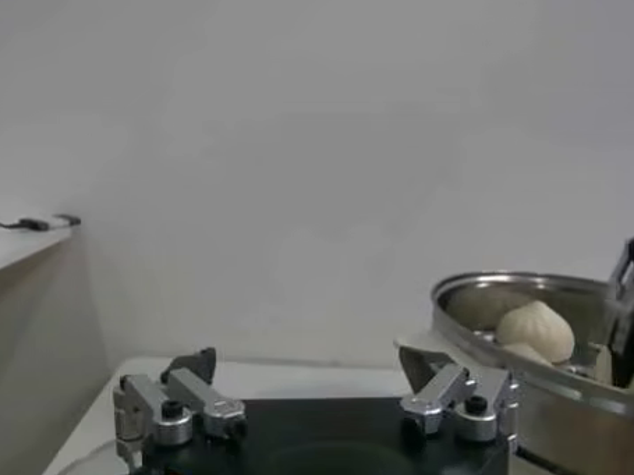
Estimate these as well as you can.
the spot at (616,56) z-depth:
67.4 cm
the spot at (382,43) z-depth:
64.9 cm
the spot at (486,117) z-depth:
68.2 cm
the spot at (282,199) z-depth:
69.0 cm
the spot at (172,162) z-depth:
66.8 cm
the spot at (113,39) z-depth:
62.7 cm
